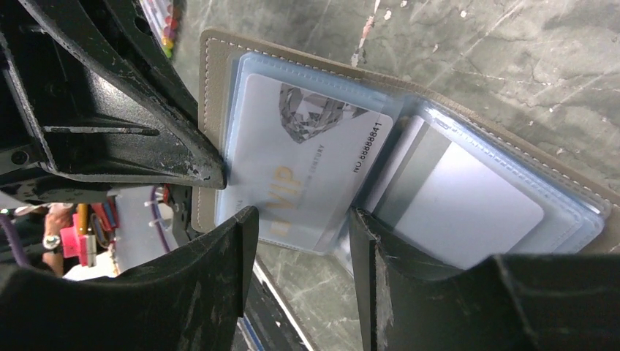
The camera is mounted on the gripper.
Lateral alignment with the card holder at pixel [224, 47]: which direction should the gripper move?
left
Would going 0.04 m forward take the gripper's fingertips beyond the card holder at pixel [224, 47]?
yes
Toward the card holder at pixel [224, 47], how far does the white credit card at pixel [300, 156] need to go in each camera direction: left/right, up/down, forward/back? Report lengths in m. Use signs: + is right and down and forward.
-0.025, -0.037, -0.020
